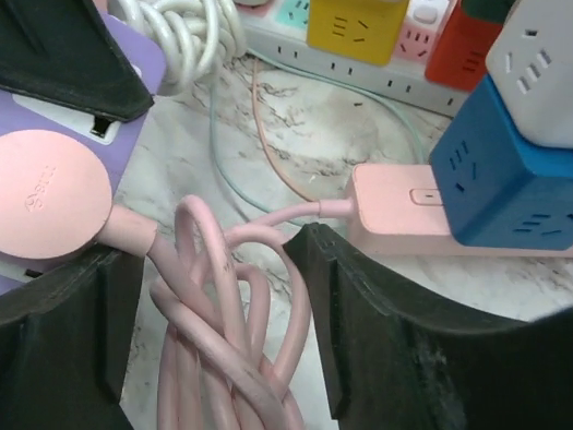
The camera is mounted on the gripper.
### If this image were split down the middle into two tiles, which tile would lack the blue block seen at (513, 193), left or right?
left

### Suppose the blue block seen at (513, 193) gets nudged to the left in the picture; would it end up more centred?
yes

